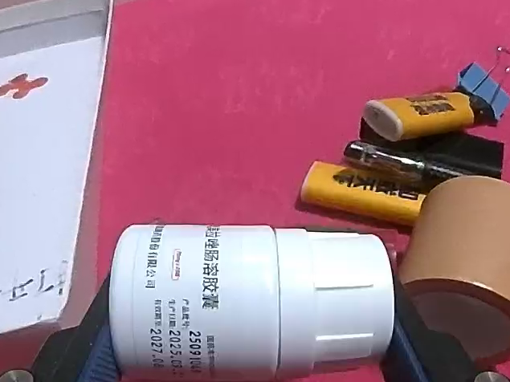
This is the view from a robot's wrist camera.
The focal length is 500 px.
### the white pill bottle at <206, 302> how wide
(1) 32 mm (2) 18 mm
1

